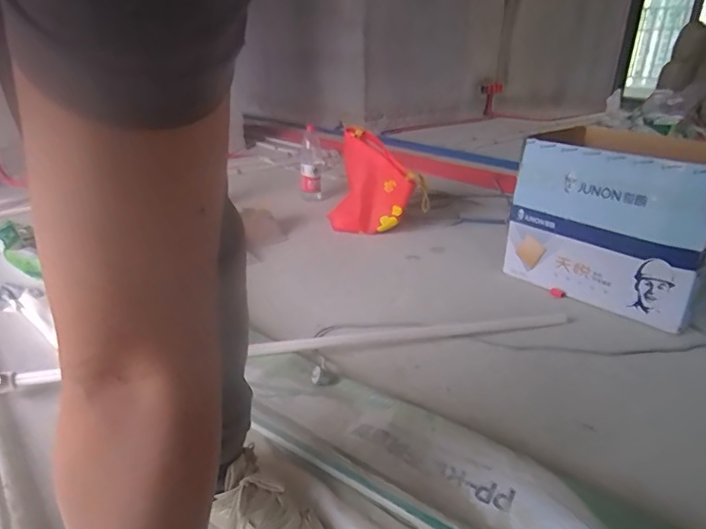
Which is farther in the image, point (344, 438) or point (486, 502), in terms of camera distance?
point (344, 438)

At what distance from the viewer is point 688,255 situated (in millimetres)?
1131

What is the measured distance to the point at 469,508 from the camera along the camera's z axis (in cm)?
67.3

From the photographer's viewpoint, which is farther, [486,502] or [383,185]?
[383,185]

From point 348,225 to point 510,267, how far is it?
2.062 feet

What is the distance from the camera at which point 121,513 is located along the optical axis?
265 millimetres

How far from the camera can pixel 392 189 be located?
181.6 centimetres

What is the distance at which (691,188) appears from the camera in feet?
3.69

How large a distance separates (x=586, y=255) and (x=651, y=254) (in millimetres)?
167

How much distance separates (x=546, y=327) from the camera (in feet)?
4.11

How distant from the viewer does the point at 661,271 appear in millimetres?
1172

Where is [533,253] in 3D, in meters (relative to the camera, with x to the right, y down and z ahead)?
(0.536, -0.029, 1.459)

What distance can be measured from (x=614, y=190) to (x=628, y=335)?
14.44 inches

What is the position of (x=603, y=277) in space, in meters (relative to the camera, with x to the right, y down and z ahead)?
(0.666, 0.036, 1.296)

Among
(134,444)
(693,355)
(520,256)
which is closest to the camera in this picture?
(134,444)

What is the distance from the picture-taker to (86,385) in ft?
0.86

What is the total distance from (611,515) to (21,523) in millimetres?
837

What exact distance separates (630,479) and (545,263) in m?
0.72

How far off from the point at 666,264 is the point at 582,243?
21.6cm

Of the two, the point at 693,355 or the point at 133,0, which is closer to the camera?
the point at 133,0

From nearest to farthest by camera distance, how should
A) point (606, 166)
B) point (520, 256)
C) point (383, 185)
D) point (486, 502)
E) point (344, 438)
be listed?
1. point (486, 502)
2. point (344, 438)
3. point (606, 166)
4. point (520, 256)
5. point (383, 185)

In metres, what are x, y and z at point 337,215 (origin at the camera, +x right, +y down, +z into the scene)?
(-0.055, -0.181, 1.940)

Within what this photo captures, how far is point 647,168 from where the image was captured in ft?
3.90
